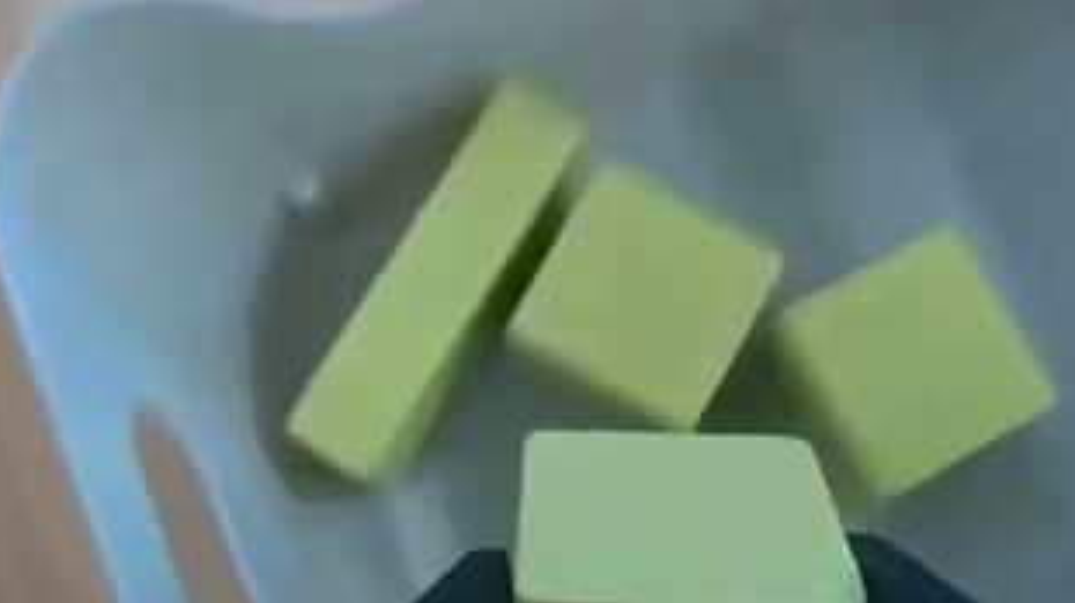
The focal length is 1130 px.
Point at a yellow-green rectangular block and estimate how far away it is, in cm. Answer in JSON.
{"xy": [369, 403], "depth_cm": 16.2}
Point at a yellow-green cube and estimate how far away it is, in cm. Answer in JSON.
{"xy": [684, 570], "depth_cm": 9.5}
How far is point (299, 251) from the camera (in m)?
0.188
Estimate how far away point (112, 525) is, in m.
0.114
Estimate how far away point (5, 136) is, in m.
0.118
